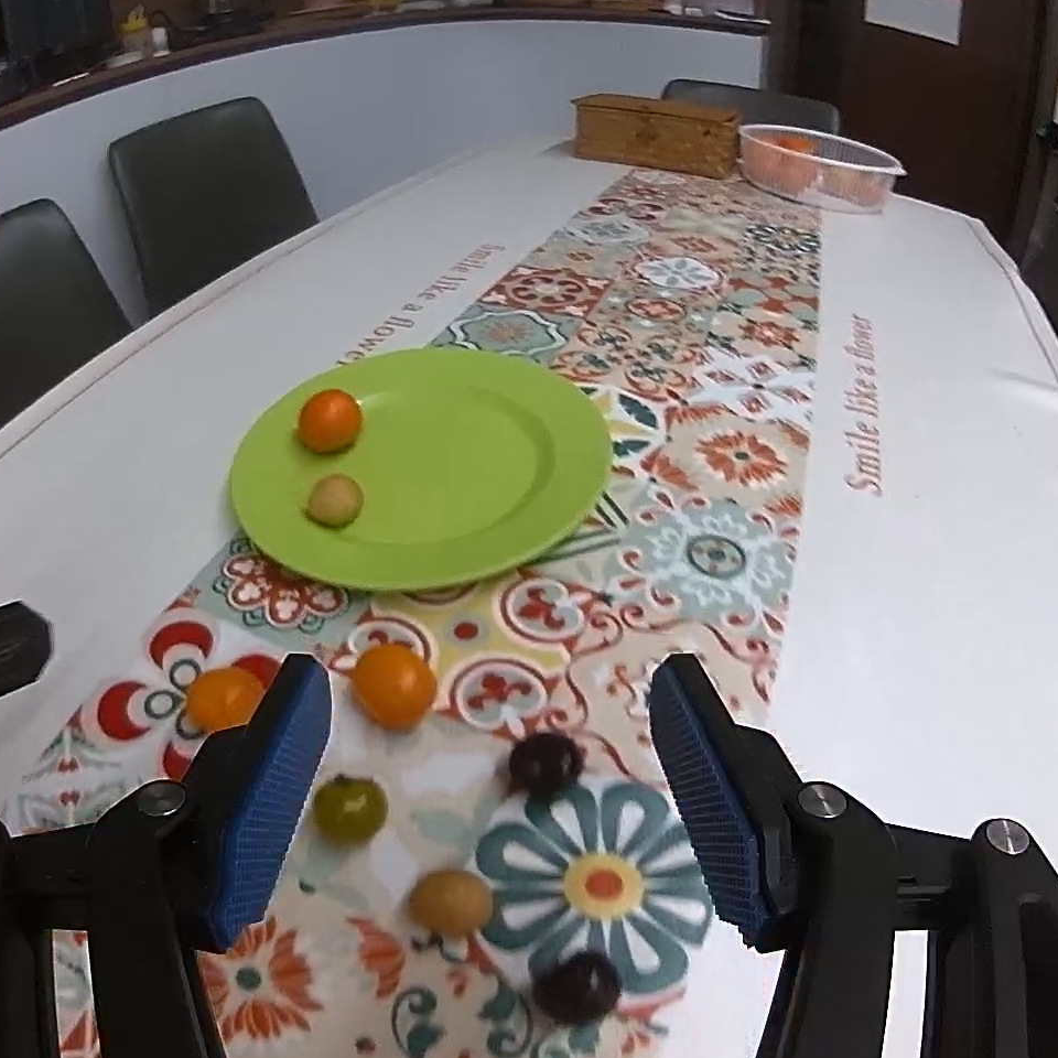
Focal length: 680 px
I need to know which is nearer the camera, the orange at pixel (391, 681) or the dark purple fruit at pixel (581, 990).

The dark purple fruit.

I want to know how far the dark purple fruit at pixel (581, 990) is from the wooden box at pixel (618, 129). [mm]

1065 mm.

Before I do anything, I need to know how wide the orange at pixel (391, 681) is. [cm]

3.6 cm.

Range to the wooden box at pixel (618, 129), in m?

0.945 m.

